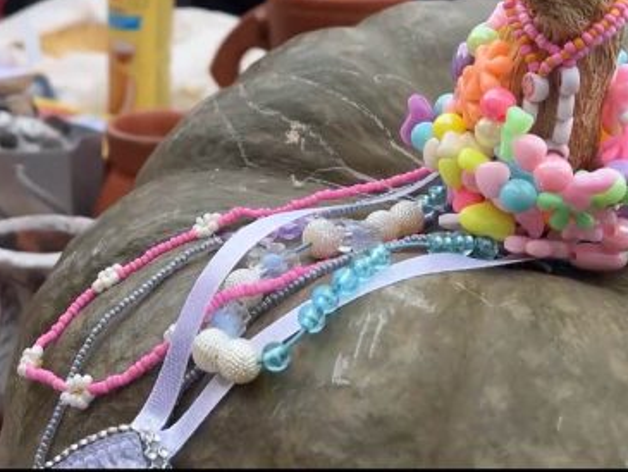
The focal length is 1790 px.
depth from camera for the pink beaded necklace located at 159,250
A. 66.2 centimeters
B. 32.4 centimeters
A
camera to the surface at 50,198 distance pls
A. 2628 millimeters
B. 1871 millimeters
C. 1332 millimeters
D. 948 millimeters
D
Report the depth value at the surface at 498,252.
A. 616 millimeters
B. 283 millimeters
A
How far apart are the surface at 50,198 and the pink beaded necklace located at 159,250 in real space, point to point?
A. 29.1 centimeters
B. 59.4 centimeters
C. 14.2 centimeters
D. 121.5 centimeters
A
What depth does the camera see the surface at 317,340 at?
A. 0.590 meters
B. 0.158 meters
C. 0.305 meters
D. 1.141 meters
A
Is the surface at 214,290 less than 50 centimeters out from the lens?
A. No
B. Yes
A
